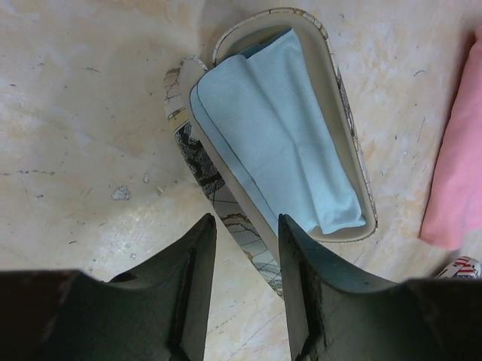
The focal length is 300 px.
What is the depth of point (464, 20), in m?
0.264
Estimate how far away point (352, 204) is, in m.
0.187
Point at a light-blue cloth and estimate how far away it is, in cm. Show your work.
Location: (254, 105)
Edges: (227, 164), (326, 128)
Span in the image = sqrt((326 - 227)^2 + (164 - 128)^2) = 105 px
Real span ≈ 5.9 cm
Distance = focal length * real span / span in the image = 300 * 5.9 / 105 = 16.9 cm
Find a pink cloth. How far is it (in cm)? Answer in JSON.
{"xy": [454, 210], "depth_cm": 31.4}
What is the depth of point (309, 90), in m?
0.145
